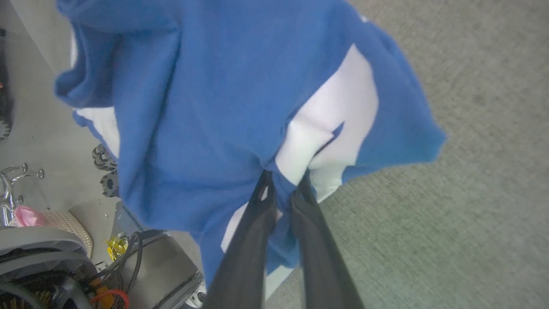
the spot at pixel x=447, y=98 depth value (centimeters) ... 7.8
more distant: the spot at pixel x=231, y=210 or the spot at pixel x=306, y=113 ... spot at pixel x=231, y=210
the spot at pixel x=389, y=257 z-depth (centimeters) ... 9.2
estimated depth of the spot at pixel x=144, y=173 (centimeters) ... 10.9
